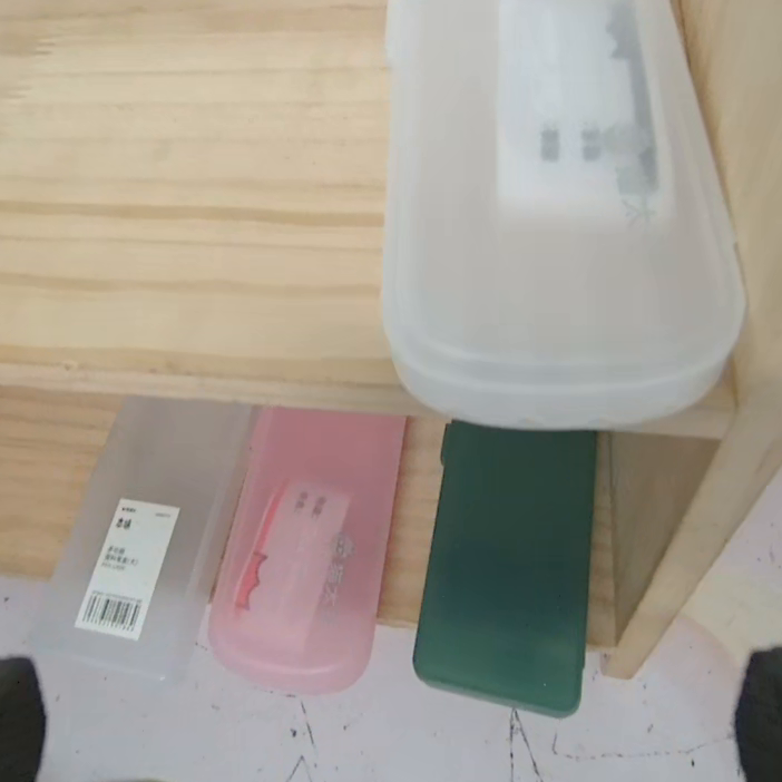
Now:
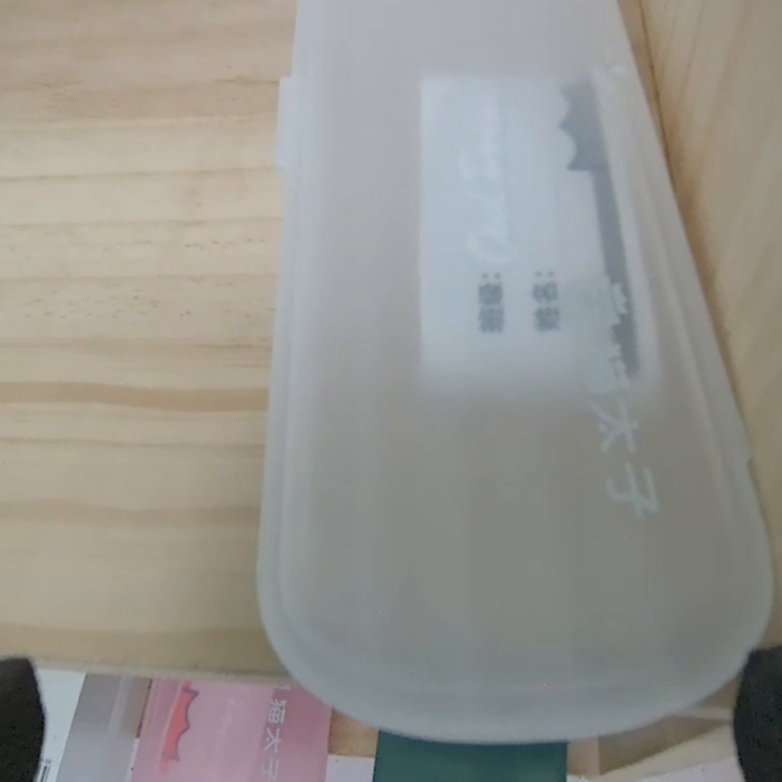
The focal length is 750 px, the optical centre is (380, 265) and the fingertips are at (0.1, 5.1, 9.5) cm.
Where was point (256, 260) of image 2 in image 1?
[365, 129]
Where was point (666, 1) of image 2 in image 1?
out of view
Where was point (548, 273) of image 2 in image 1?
[593, 123]
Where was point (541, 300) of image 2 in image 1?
[587, 140]
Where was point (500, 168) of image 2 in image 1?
[558, 57]
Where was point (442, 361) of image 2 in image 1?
[514, 176]
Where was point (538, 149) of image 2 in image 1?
[588, 44]
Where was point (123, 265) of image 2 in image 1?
[261, 131]
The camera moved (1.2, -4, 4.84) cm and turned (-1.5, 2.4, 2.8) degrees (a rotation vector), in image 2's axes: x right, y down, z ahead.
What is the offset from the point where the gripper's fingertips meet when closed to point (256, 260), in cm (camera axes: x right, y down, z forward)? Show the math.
Match in image 1: (365, 129)
Lens distortion: small, but non-square pixels can throw off triangulation
Depth by eye ≈ 16.4 cm
Right of the camera = (x − centre x) × depth / focal length = (256 − 380) × 16.4 / 750 = -2.7 cm
Down from the camera = (y − centre y) × depth / focal length = (260 − 265) × 16.4 / 750 = -0.1 cm
From the fingertips = (right, down, depth) − fingertips = (-2.7, -0.1, 16.4) − (0.1, 5.1, 9.5) = (-2.8, -5.2, 6.9) cm
Between the fingers? no
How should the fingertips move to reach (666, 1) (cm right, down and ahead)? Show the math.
Match in image 1: out of view, so can't triangulate
Depth by eye ≈ 16.8 cm
Right of the camera ≈ 6.4 cm
Down from the camera ≈ -5.5 cm
From the fingertips = (right, down, depth) − fingertips = (6.4, -5.5, 16.8) − (0.1, 5.1, 9.5) = (6.3, -10.6, 7.3) cm
Between the fingers? no
